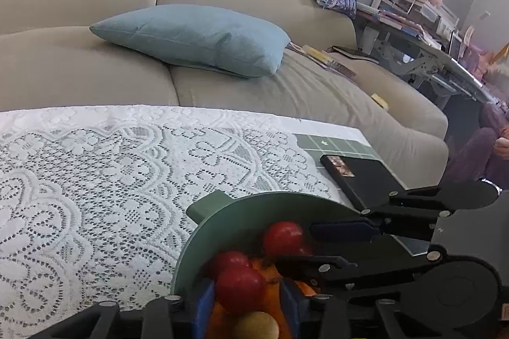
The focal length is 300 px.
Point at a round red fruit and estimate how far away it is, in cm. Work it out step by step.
Position in the image: (239, 287)
Edges: (235, 314), (243, 265)
Size in pixels = sqrt((243 - 235)^2 + (314 - 265)^2) = 50 px
True size ≈ 2.9 cm
Distance from the camera = focal length * true size / size in pixels = 300 * 2.9 / 50 = 17.4 cm
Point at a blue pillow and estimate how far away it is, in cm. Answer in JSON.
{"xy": [199, 37], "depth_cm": 54.6}
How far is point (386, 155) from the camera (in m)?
0.78
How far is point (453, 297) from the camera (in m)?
0.10
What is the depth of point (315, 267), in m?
0.17
